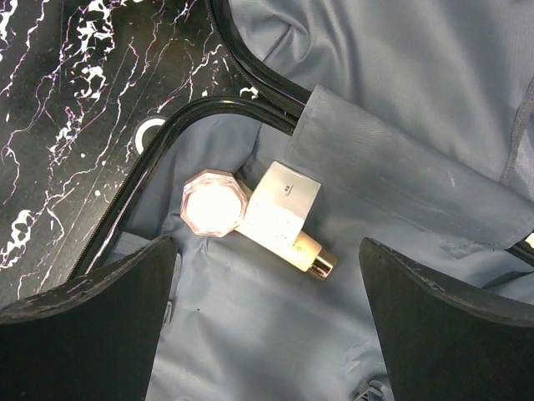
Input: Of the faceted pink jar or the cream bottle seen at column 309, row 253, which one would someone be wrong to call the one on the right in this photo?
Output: the faceted pink jar
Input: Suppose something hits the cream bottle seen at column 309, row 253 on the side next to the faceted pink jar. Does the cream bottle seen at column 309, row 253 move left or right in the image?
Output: right
